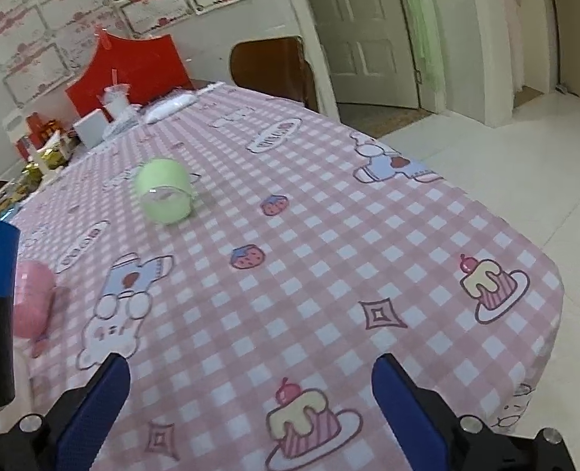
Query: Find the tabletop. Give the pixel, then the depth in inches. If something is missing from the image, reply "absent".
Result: (358, 220), 10.2 in
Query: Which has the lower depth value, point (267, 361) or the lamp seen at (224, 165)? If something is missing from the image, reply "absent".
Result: absent
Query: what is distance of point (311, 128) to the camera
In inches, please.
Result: 16.3 in
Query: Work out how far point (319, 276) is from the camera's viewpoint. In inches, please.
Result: 8.9 in
